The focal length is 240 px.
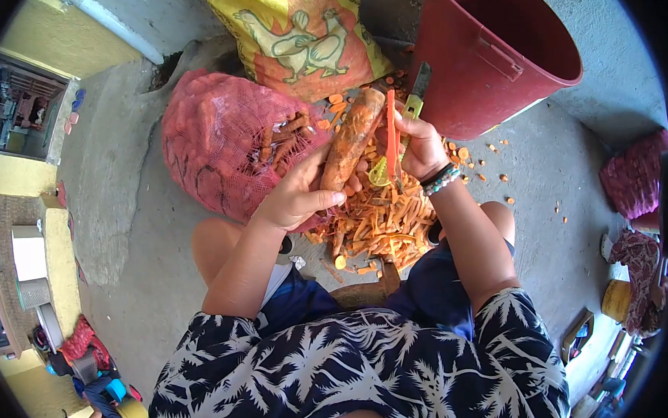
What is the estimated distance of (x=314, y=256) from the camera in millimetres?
814

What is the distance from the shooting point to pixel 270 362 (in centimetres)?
18.2

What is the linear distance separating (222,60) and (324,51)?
64.9cm

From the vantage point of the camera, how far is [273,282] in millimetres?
395

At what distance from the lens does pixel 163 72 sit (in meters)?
1.050

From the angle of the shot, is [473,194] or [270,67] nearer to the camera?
[270,67]

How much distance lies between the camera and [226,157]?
2.016 ft

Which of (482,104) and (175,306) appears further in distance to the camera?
(175,306)

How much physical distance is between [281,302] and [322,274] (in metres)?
0.440

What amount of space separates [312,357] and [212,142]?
0.612 m

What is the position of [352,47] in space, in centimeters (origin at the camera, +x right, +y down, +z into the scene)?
(6.4, -49.2, 59.6)

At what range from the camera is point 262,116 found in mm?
620

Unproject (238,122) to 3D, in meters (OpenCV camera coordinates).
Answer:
(-0.279, -0.255, 0.614)

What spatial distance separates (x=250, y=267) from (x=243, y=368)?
0.140 m

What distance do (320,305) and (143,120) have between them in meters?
1.337

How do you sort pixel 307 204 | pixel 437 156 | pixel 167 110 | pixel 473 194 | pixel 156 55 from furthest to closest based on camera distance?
pixel 156 55 → pixel 473 194 → pixel 167 110 → pixel 437 156 → pixel 307 204

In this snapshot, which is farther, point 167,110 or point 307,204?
point 167,110

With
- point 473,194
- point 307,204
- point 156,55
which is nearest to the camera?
point 307,204

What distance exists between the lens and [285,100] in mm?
683

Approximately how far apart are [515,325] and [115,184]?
5.473 feet

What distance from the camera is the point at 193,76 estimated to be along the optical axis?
0.668 meters

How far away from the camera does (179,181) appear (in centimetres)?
66.8

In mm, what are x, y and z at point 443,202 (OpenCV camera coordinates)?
(148, -8, 294)
